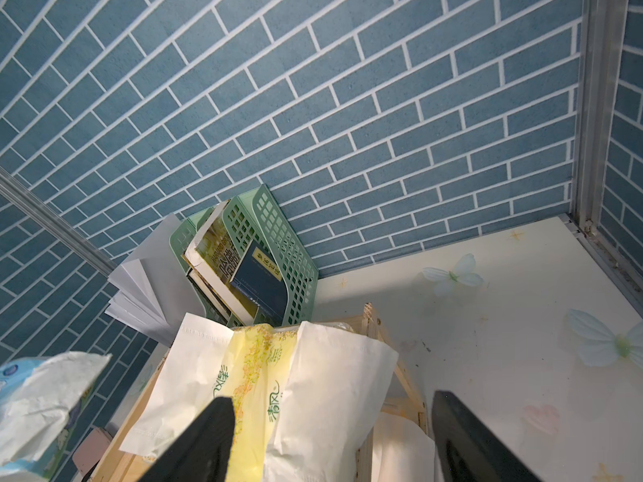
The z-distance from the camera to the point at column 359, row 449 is 7.4 in.
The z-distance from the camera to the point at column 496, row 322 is 17.3 in.
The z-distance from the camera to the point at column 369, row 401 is 7.7 in.
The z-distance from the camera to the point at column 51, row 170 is 26.1 in.
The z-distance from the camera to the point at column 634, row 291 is 15.1 in.
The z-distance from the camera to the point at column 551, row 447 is 12.1 in.
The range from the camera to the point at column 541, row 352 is 15.0 in.
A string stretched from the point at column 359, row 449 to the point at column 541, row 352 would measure 13.8 in.
